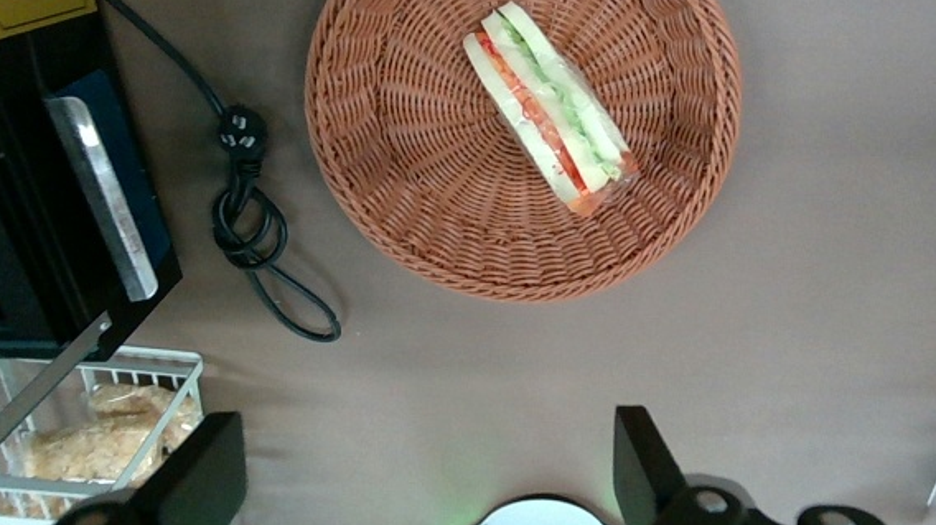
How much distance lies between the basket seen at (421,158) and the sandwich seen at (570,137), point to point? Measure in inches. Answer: ~6.2 in
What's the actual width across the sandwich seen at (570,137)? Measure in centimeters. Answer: ~5.4 cm
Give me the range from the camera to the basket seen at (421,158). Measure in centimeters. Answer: ~49.6 cm
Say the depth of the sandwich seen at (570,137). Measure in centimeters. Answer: ~37.9 cm
